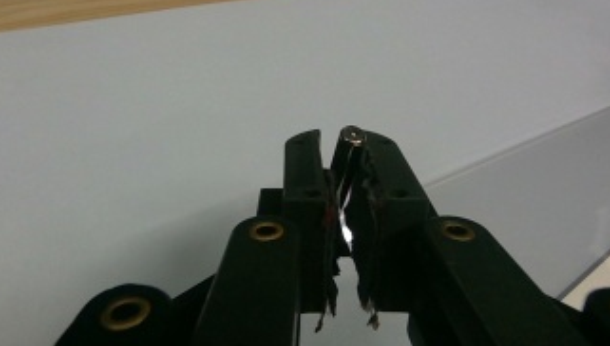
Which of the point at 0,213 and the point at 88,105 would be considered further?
the point at 88,105

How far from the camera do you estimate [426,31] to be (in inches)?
10.43

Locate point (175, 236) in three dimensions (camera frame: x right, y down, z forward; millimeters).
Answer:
(-45, 22, 144)

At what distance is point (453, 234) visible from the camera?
7.4 centimetres

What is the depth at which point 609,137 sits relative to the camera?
8.85 inches

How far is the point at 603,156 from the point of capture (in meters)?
0.213

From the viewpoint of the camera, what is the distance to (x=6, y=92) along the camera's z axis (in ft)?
0.564

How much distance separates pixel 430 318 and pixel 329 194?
30 mm

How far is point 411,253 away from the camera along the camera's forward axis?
7.9 cm

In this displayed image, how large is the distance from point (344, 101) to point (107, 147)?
4.37 inches

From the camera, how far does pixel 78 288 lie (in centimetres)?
12.8

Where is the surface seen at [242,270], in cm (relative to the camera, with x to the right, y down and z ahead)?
(-1.0, 1.5, 6.3)

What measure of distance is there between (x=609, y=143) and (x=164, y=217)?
0.748ft

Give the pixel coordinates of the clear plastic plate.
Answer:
(580, 173)

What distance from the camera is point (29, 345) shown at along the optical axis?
11.6cm

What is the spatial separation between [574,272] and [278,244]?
147 millimetres

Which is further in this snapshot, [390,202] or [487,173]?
[487,173]

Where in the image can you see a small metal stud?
(352, 132)

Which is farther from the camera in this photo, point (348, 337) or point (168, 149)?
point (168, 149)
